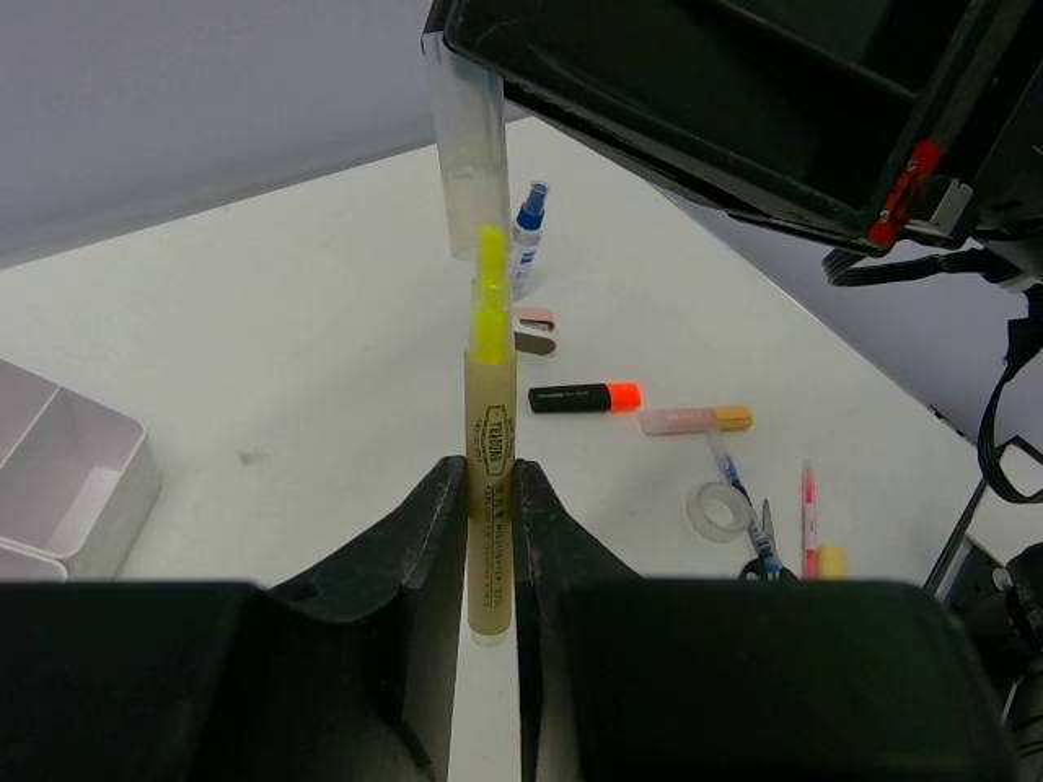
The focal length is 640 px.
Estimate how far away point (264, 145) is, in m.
0.639
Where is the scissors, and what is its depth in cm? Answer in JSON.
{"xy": [761, 525], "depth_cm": 55.9}
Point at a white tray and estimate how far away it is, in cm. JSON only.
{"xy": [77, 465], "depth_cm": 42.0}
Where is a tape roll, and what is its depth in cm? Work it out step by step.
Location: (714, 497)
Opposite edges: (688, 512), (752, 512)
Apparent span = 752 - 688 = 64 px
Actual span: about 5.5 cm
Distance = focal length * actual span / apparent span = 640 * 5.5 / 64 = 55.0 cm
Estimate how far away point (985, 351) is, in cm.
70.2
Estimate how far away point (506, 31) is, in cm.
9.6
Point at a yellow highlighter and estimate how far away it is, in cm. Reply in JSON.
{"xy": [491, 362], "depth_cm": 12.5}
